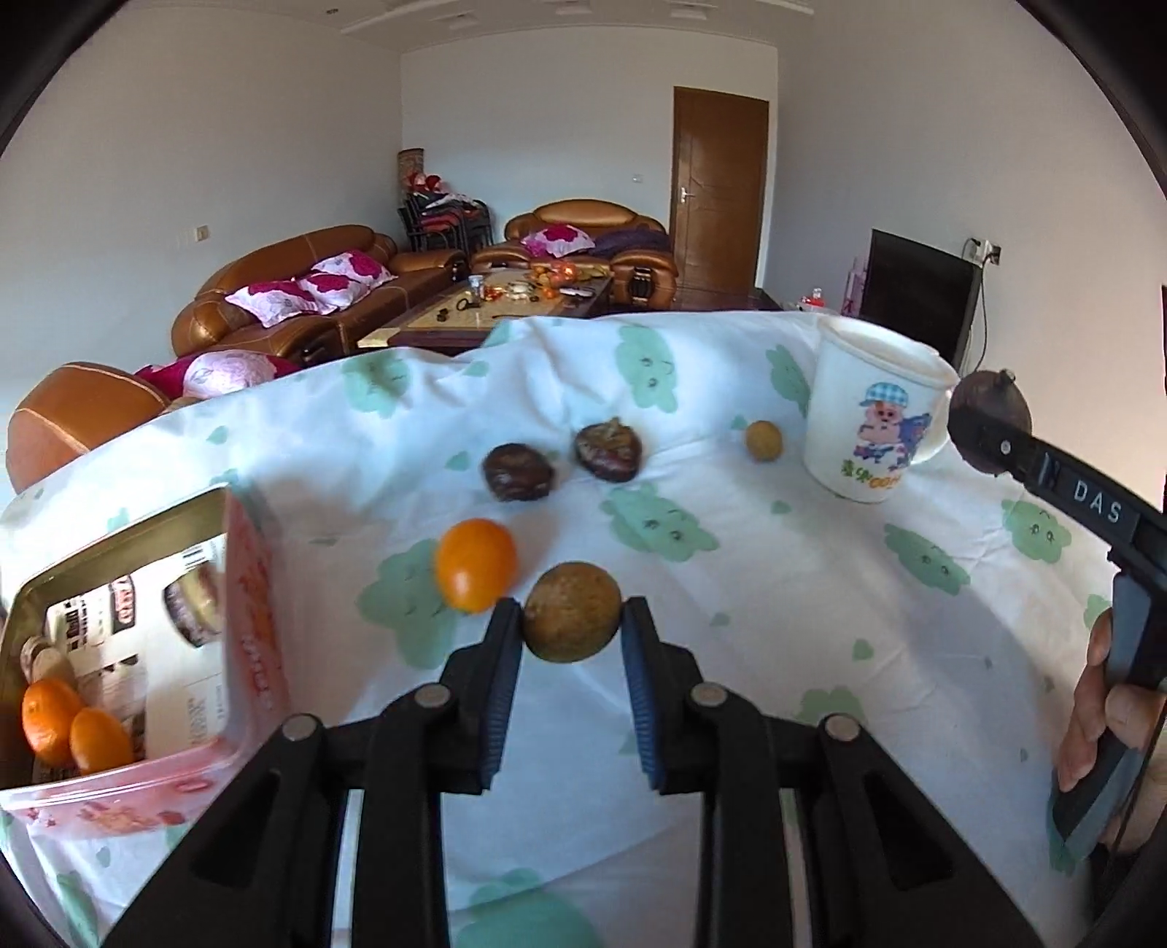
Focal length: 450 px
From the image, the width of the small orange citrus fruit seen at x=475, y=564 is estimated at 1.4 inches.
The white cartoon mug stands 3.9 inches high.
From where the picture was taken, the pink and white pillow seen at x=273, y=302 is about 67.4 inches away.
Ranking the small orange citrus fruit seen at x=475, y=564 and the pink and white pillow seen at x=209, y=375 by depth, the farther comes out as the pink and white pillow.
